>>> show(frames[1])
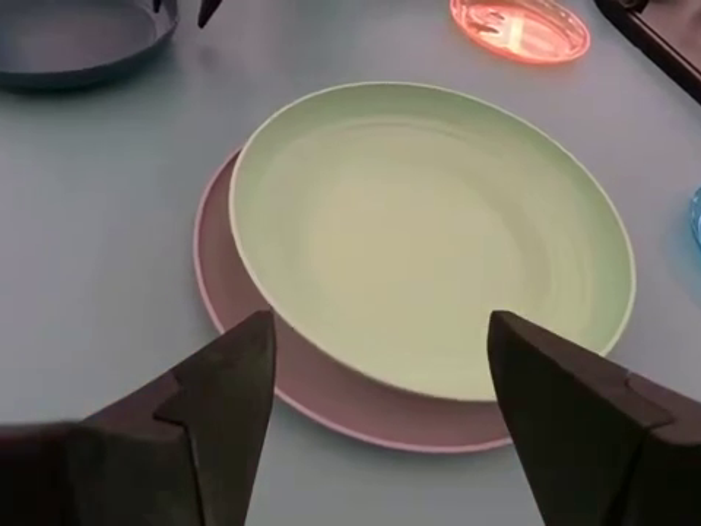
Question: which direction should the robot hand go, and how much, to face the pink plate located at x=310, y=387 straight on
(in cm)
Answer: Left 2.7 centimetres, down 8.6 centimetres.

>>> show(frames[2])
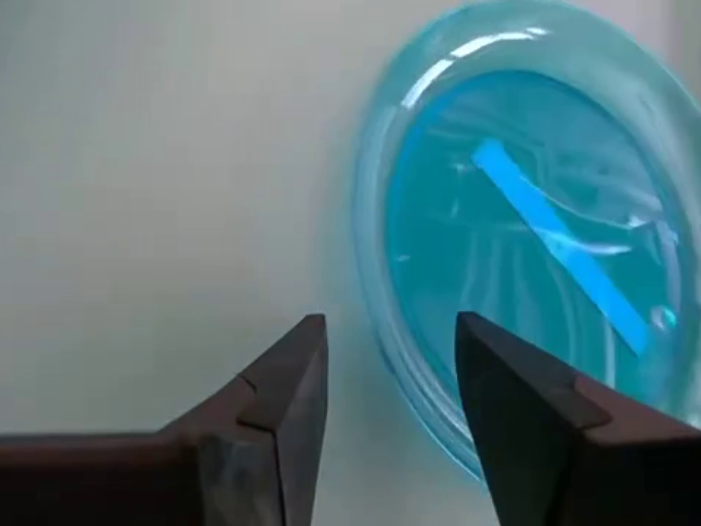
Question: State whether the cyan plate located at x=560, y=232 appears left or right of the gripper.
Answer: Right.

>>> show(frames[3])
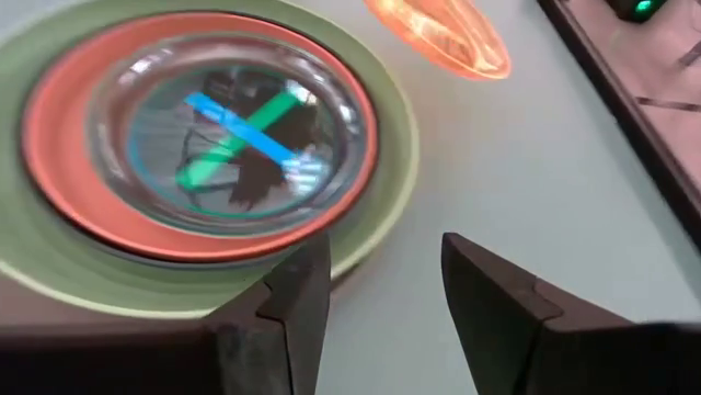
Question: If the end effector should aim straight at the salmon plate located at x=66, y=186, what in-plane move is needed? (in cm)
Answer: Left 14.4 centimetres, up 0.3 centimetres.

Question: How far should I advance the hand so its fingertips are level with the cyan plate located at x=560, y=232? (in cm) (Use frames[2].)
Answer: 4.8 centimetres.

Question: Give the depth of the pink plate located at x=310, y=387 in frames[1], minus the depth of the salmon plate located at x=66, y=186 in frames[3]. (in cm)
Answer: 7.5 centimetres.

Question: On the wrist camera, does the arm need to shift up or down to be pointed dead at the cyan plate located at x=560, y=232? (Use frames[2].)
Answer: Up.

